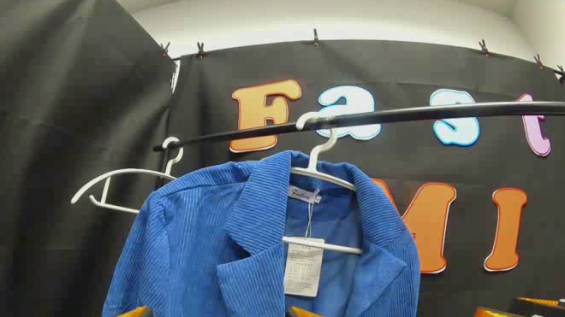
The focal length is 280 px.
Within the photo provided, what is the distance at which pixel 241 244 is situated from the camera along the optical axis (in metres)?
0.29

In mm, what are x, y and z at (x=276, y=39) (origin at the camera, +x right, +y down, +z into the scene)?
(0, -657, 1225)

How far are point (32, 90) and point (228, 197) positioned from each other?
0.66 metres

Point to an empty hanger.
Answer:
[123,184]

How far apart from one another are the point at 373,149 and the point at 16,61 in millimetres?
1088

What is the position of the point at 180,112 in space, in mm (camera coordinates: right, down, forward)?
(-459, -247, 1173)

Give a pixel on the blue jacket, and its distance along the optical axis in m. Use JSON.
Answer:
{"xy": [225, 295], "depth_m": 0.260}

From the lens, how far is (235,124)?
1.04 m

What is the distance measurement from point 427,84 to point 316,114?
0.76m

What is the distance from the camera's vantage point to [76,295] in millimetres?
548

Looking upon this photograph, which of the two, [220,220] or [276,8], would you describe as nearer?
[220,220]

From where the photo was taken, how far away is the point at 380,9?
166.1 cm

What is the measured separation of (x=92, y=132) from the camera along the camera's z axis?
730 mm

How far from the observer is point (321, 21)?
173.4 cm

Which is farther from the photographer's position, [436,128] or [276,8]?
[276,8]

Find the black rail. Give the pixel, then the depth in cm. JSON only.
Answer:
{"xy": [405, 115], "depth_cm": 32.6}

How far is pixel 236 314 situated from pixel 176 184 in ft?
0.65

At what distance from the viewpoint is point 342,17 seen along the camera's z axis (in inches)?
67.05

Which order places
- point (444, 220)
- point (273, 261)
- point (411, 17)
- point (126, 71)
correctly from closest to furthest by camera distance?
point (273, 261) → point (444, 220) → point (126, 71) → point (411, 17)

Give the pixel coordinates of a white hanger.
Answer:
(330, 178)

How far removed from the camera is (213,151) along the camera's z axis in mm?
1018
